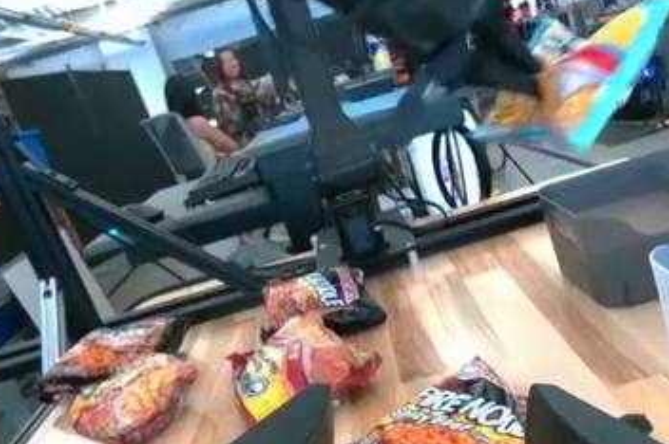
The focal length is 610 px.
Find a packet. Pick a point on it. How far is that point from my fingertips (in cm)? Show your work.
Where the fingertips would meet: at (434, 410), depth ≈ 10.9 cm
Packet: at (305, 357), depth ≈ 48.5 cm
Forward = object depth - fingertip depth = 48.5 - 10.9 = 37.6 cm
Right of the fingertips ≈ -6.6 cm
Down from the fingertips ≈ 2.2 cm
Straight-line distance = √(forward² + right² + down²) = √(37.6² + (-6.6)² + 2.2²) = 38.2 cm
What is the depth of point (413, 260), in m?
0.754
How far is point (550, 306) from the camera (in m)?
0.529
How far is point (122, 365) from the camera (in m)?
0.645
